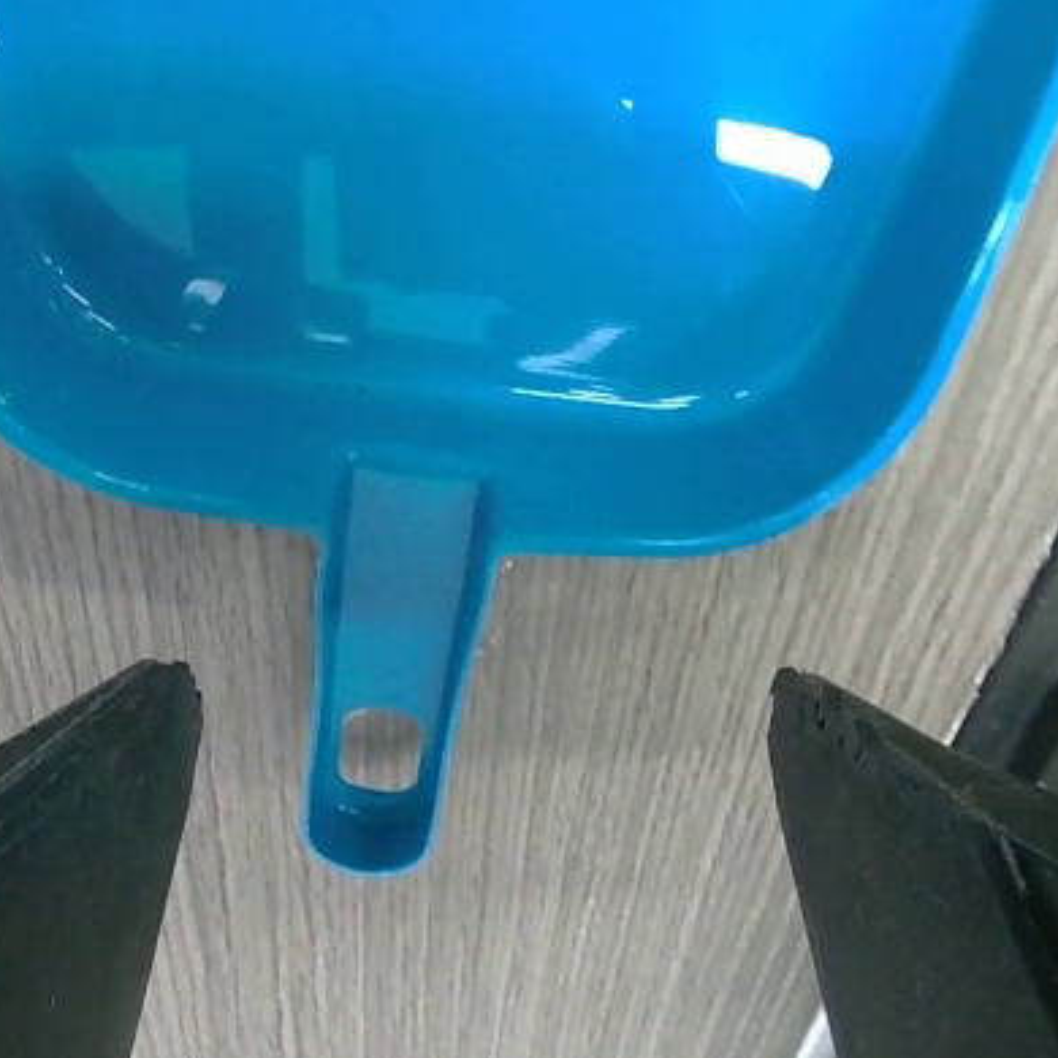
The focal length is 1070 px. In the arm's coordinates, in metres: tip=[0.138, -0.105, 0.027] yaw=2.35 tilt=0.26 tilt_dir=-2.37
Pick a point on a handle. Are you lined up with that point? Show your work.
Handle: pixel (405, 581)
Spot straight below the gripper: (483, 607)
Error right in the picture ≈ -0.011 m
Error up in the picture ≈ 0.020 m
Picture right, in the arm's axes = (cos(yaw), sin(yaw)) = (cos(2.35), sin(2.35)) = (-0.703, 0.711)
Picture up, in the arm's axes = (-sin(yaw), cos(yaw)) = (-0.711, -0.703)
Move = error right * picture right + error up * picture up = -0.011 * (-0.703, 0.711) + 0.020 * (-0.711, -0.703) = (-0.006, -0.022) m
Goal = tip + move = (0.138, -0.105) + (-0.006, -0.022) = (0.132, -0.127) m
Length of the move = sqrt((-0.006)^2 + (-0.022)^2) = 0.023 m
Lined up (within 0.02 m)? 0.023 >= 0.02, so no
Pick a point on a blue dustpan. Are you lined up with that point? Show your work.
Blue dustpan: pixel (440, 242)
Spot straight below the gripper: (483, 607)
Error right in the picture ≈ -0.006 m
Error up in the picture ≈ 0.058 m
Picture right, in the arm's axes = (cos(yaw), sin(yaw)) = (cos(2.35), sin(2.35)) = (-0.703, 0.711)
Picture up, in the arm's axes = (-sin(yaw), cos(yaw)) = (-0.711, -0.703)
Move = error right * picture right + error up * picture up = -0.006 * (-0.703, 0.711) + 0.058 * (-0.711, -0.703) = (-0.037, -0.045) m
Goal = tip + move = (0.138, -0.105) + (-0.037, -0.045) = (0.101, -0.150) m
Length of the move = sqrt((-0.037)^2 + (-0.045)^2) = 0.058 m
Lined up (within 0.02 m)? 0.058 >= 0.02, so no
